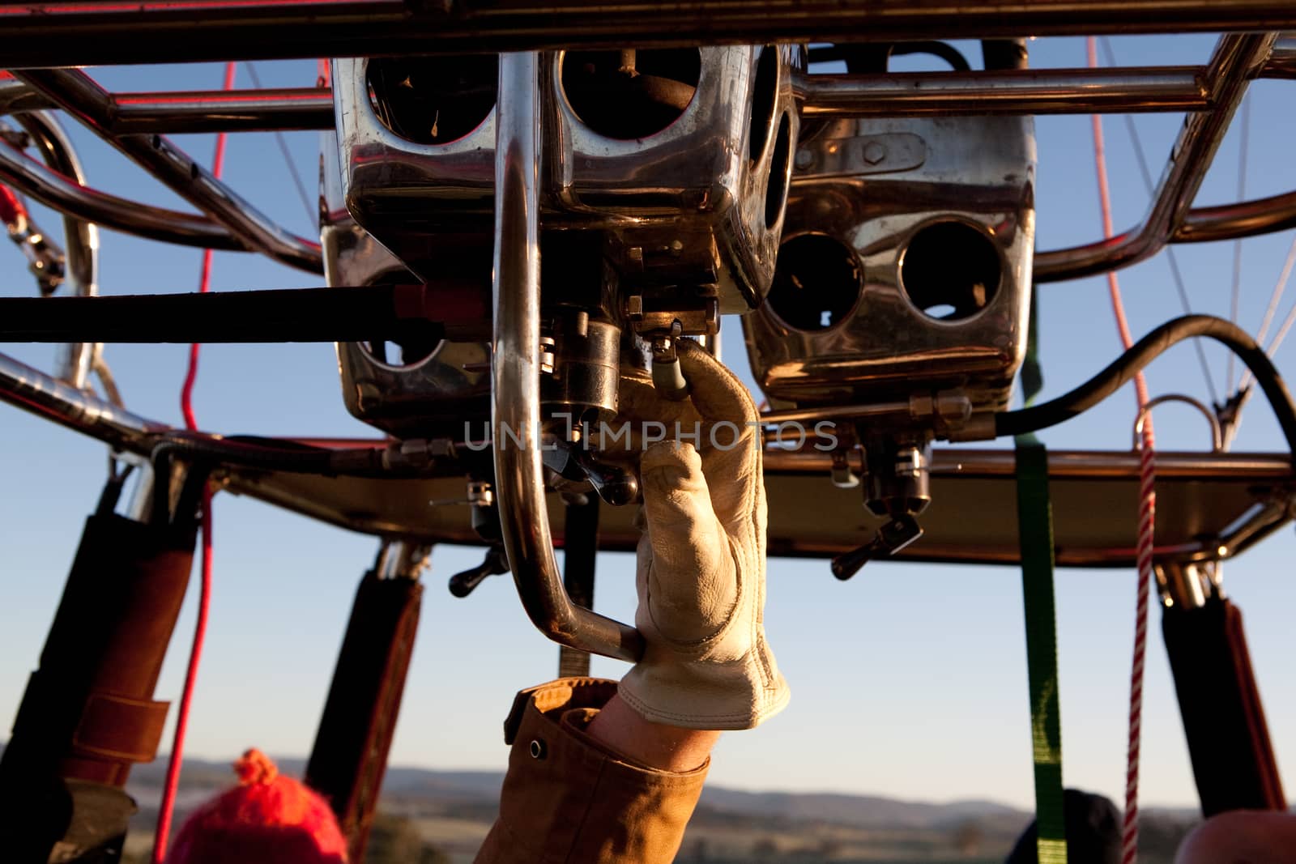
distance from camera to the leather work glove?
~3.8 ft.

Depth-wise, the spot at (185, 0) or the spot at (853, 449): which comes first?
The spot at (185, 0).

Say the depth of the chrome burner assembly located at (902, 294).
~5.0 ft.

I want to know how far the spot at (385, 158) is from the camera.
~3.5 ft.

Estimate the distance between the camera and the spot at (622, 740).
~4.3 ft.

